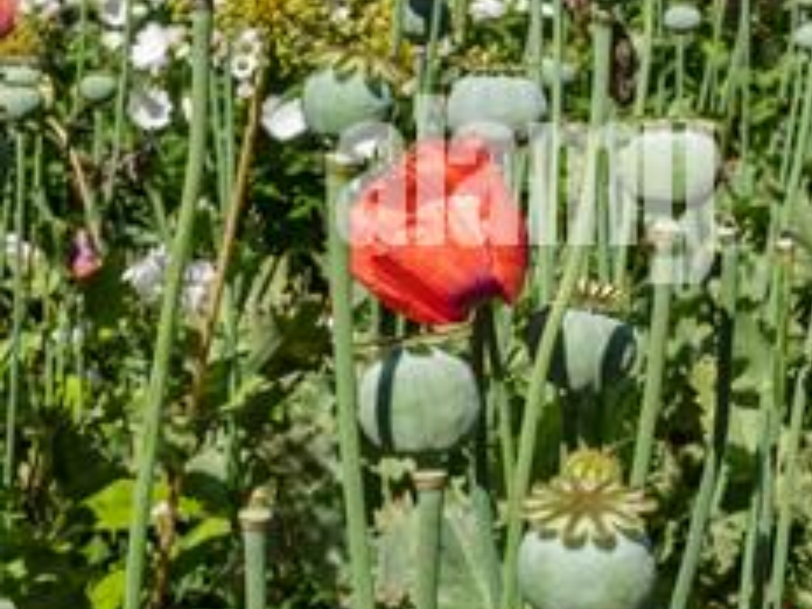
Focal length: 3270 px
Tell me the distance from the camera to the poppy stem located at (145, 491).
I'd estimate 1.186 metres.
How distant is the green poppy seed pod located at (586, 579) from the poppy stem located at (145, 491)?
About 0.173 metres apart.
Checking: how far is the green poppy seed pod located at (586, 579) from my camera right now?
Close to 1.123 metres.
